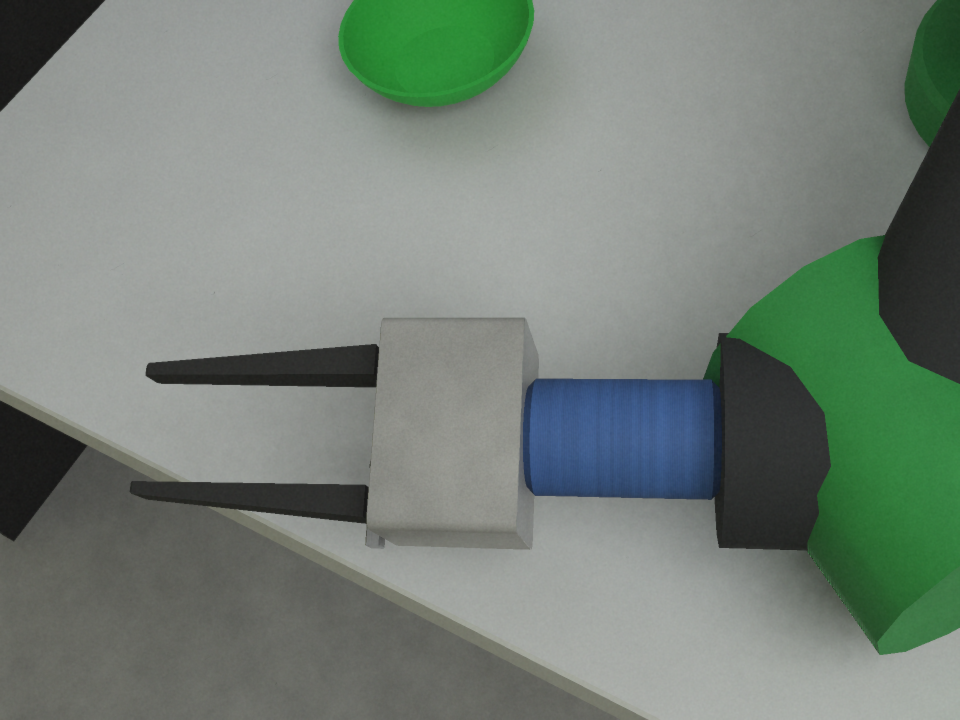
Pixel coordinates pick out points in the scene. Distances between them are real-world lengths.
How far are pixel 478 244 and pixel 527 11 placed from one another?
0.148m

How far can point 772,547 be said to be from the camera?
432mm

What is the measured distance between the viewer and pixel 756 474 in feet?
1.320

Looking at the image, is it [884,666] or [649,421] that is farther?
[884,666]

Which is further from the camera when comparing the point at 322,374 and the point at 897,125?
the point at 897,125

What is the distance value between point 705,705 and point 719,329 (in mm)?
185

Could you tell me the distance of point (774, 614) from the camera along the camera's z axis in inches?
19.01

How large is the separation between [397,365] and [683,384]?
0.111 metres

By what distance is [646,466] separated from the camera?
427mm

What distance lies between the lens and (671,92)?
2.120 feet

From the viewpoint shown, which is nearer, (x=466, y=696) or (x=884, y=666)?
(x=884, y=666)

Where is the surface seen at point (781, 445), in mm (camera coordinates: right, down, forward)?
(107, 30, 400)

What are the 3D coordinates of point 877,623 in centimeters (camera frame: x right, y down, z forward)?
(13.8, 9.1, 39.2)

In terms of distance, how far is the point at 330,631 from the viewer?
124.1cm

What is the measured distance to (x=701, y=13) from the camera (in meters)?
0.676

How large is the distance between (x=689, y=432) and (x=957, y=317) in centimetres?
10.2

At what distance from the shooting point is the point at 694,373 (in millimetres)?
549
